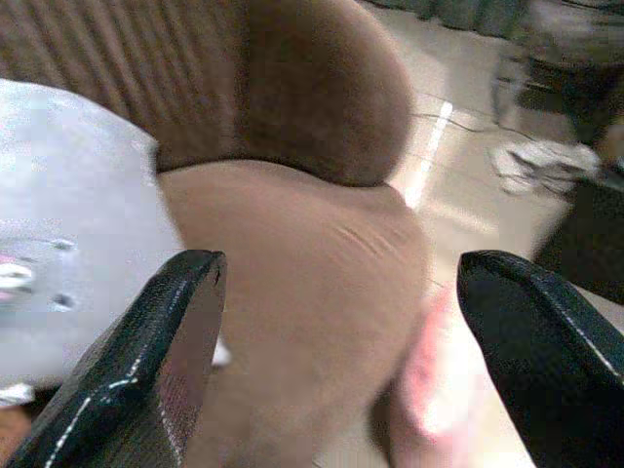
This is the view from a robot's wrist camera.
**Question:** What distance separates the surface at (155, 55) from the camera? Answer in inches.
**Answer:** 23.6 inches.

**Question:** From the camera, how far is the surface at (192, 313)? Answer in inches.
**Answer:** 2.9 inches.

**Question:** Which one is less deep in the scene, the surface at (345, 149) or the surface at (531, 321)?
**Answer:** The surface at (531, 321).

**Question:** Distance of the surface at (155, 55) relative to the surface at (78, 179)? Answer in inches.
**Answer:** 11.1 inches.

